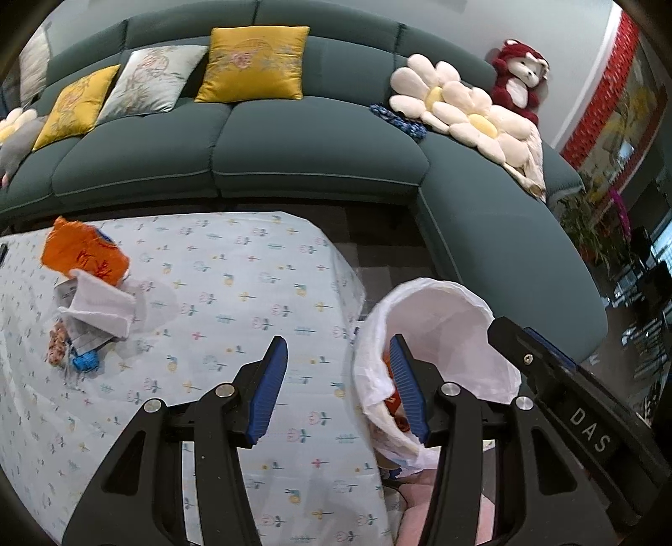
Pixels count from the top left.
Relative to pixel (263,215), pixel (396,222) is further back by seventy-two centimetres.
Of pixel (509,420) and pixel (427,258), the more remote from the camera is pixel (427,258).
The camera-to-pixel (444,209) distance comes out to seventy-one centimetres.
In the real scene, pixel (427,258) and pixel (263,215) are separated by eighty-four centimetres, point to point.
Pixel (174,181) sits sixty-three centimetres from the camera.
